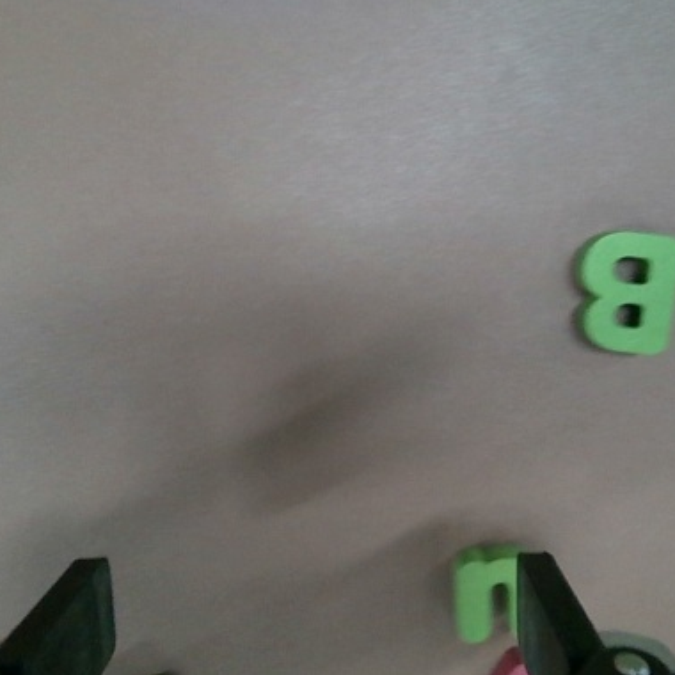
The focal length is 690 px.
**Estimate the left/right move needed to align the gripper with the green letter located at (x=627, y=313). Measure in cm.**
8.2 right

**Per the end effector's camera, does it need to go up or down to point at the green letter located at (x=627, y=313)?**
up

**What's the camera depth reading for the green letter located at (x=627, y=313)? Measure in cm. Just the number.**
18.3

